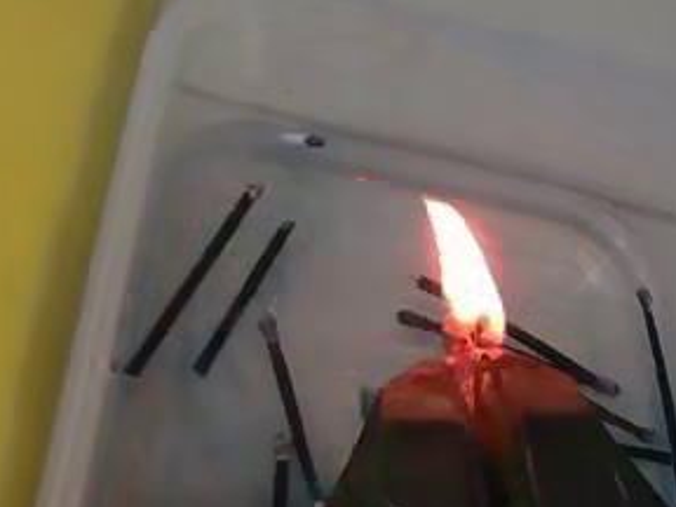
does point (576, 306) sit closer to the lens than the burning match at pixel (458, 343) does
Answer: No
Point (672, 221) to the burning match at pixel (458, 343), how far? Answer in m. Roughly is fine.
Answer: 0.16 m
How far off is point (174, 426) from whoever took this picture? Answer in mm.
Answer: Roughly 188 mm from the viewpoint.
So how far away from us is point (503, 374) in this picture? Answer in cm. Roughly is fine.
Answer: Depth: 9 cm.
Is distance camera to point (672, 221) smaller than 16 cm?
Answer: No
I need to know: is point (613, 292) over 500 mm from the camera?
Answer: No
